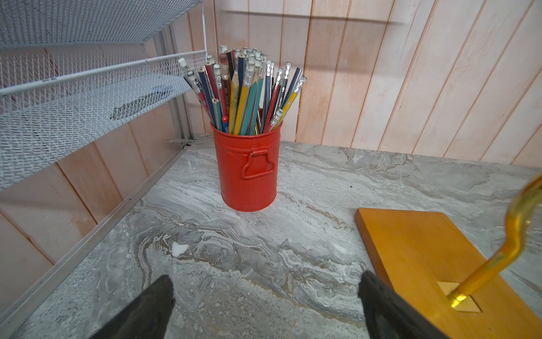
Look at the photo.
- TCP to the red pencil cup along tool axis: 155 mm
- lateral correction for the red pencil cup: left
